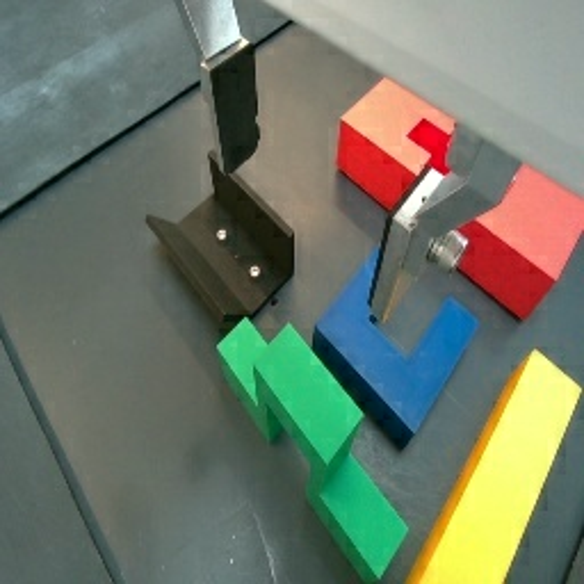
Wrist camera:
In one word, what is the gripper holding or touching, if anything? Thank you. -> Unclear
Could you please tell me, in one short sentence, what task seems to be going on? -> A robot gripper seems to be handling or sorting coloured blocks on a dark surface.
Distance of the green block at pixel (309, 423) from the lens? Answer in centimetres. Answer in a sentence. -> The depth of the green block at pixel (309, 423) is 19.3 cm.
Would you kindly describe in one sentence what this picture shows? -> A robot gripper's two fingers reach over a dark grey surface with red, blue, green and yellow blocks of various shapes and a black angled bracket with two screws.
